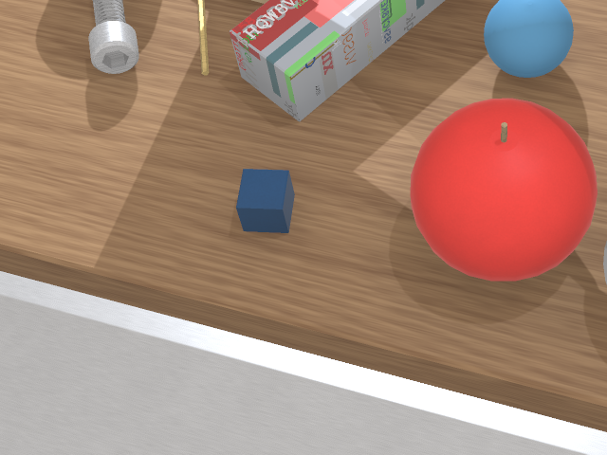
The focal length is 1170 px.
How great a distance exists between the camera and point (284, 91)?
573 mm

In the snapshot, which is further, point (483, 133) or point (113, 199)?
point (113, 199)

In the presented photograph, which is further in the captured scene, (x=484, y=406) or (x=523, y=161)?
(x=484, y=406)

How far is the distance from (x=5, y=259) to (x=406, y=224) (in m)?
0.199

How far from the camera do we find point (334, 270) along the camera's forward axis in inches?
21.17

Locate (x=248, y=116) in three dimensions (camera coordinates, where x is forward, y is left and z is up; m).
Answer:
(0.592, 0.028, 0.056)

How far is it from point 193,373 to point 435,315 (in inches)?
28.55

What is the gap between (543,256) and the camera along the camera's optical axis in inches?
18.92

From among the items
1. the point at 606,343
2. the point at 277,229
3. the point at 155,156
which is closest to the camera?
the point at 606,343

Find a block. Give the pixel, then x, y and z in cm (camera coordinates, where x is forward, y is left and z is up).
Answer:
(266,200), at (53.7, 1.7, 1.2)

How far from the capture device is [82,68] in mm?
623

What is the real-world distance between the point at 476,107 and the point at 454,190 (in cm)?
4.1

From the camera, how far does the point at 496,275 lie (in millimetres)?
490

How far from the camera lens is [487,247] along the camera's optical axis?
1.565 feet

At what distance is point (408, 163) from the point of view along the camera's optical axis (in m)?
0.564

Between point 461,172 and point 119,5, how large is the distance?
0.782 ft

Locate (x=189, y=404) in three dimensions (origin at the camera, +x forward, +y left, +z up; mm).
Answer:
(1197, 117, -181)

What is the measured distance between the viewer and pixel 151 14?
638 mm
